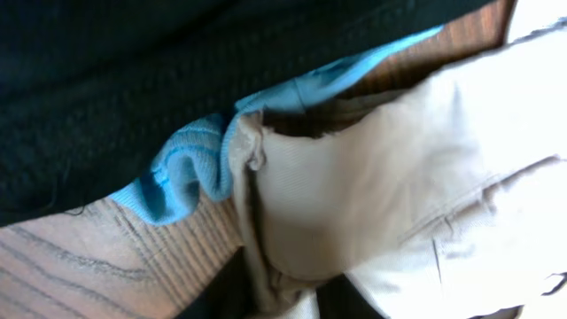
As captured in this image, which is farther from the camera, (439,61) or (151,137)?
(439,61)

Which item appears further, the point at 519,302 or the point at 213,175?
the point at 519,302

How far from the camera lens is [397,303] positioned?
4.41 inches

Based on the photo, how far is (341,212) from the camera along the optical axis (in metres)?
0.090

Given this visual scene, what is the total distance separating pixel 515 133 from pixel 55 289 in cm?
17.2

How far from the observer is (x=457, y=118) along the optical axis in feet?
0.305

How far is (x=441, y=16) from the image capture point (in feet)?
0.245

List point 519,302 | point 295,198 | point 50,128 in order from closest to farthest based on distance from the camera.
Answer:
point 50,128 < point 295,198 < point 519,302

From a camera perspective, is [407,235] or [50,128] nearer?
[50,128]

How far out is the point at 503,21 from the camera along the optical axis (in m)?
0.093

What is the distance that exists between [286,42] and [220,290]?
59 millimetres

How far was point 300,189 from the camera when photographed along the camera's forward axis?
0.085 meters

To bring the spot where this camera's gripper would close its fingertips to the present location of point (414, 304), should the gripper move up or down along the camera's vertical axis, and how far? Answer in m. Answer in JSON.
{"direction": "down", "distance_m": 0.024}

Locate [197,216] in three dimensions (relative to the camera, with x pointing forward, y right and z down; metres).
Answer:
(0.103, -0.032, 0.020)

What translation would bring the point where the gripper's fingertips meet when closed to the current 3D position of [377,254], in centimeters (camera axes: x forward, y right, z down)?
(0.4, 3.3, -0.1)

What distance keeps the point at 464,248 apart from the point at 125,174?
116 mm

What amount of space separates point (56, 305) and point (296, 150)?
0.107 metres

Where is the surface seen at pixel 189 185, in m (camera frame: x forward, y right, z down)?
(0.086, -0.029, 0.007)

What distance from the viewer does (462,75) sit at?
0.090 meters

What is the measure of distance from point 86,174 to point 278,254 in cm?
5.5

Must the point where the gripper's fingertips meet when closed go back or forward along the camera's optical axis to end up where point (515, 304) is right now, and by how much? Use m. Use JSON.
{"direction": "forward", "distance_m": 0.033}

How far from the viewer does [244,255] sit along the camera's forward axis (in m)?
0.085

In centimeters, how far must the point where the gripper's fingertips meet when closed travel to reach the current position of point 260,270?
1.4

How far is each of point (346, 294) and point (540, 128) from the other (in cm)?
9.2

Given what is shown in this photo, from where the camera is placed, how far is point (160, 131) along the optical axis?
0.229 ft

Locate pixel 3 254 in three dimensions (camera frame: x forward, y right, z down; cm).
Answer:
(9.7, -9.6, 3.2)

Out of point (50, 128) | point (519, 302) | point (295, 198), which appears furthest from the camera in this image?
point (519, 302)
